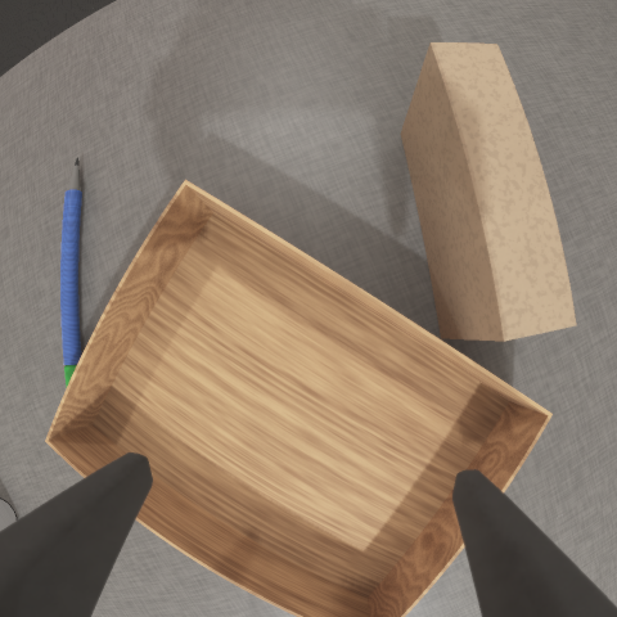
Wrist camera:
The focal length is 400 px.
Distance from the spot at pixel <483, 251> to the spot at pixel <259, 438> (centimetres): 12.6 cm
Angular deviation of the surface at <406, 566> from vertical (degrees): 0 degrees
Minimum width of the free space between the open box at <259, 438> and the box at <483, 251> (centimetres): 0.6 cm
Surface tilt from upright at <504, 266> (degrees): 90 degrees
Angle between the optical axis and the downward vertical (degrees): 5 degrees
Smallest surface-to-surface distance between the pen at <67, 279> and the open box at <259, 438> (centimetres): 1.1 cm
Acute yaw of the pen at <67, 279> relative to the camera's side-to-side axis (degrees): 85 degrees
